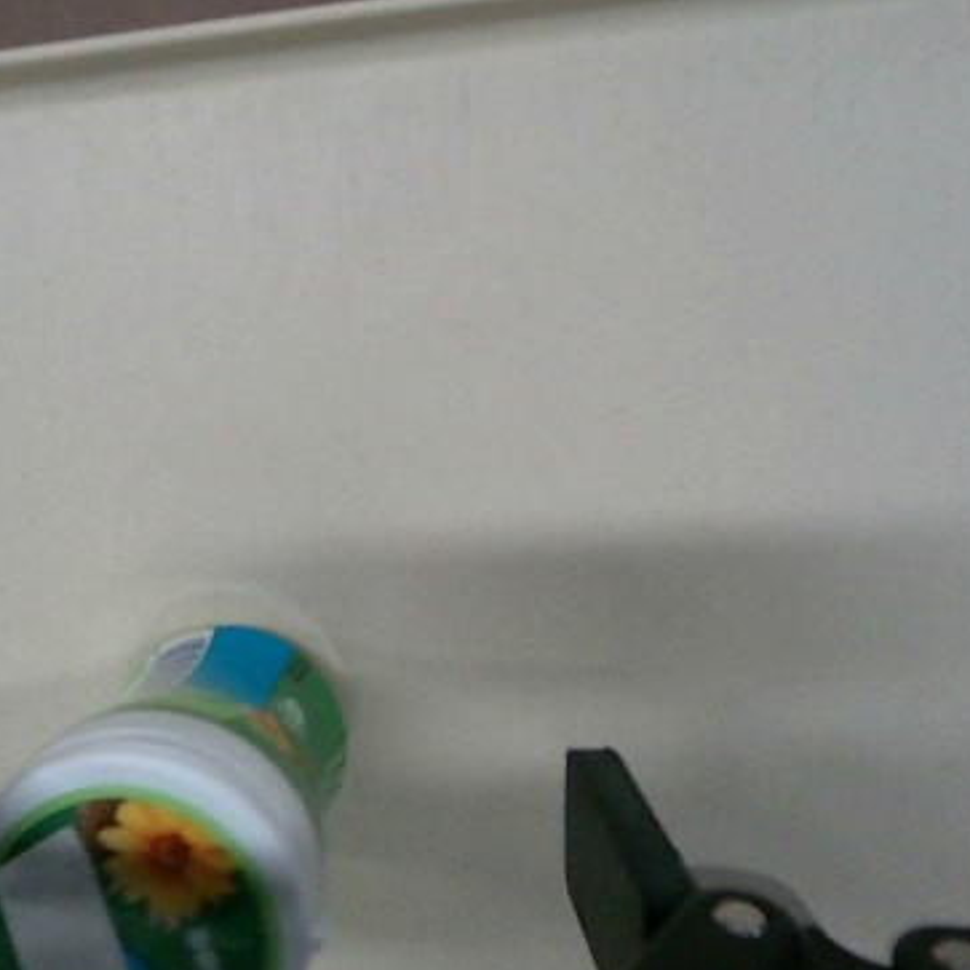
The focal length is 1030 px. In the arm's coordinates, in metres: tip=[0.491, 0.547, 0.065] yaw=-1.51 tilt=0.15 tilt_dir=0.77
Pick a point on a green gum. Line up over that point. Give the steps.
Green gum: at (167, 859)
Spot straight below the gripper: (270, 754)
Gap right in the image: about -0.014 m
Gap up in the image: about -0.011 m
Image right, in the arm's axes = (cos(yaw), sin(yaw)) = (cos(-1.51), sin(-1.51)) = (0.061, -0.998)
Image up, in the arm's axes = (-sin(yaw), cos(yaw)) = (0.998, 0.061)
Move = gap right * image right + gap up * image up = -0.014 * (0.061, -0.998) + (-0.011) * (0.998, 0.061) = (-0.012, 0.013) m
Target = tip + move = (0.491, 0.547) + (-0.012, 0.013) = (0.479, 0.560) m
Distance to move = sqrt((-0.012)^2 + 0.013^2) = 0.018 m
Lined up before moving (within 0.02 m)? 0.018 < 0.02, so yes
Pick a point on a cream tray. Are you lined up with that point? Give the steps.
Cream tray: at (669, 297)
Spot straight below the gripper: (270, 754)
Gap right in the image: about 0.076 m
Gap up in the image: about 0.075 m
Image right, in the arm's axes = (cos(yaw), sin(yaw)) = (cos(-1.51), sin(-1.51)) = (0.061, -0.998)
Image up, in the arm's axes = (-sin(yaw), cos(yaw)) = (0.998, 0.061)
Move = gap right * image right + gap up * image up = 0.076 * (0.061, -0.998) + 0.075 * (0.998, 0.061) = (0.079, -0.071) m
Target = tip + move = (0.491, 0.547) + (0.079, -0.071) = (0.570, 0.476) m
Distance to move = sqrt(0.079^2 + (-0.071)^2) = 0.106 m
Lined up (within 0.02 m)? 0.106 >= 0.02, so no
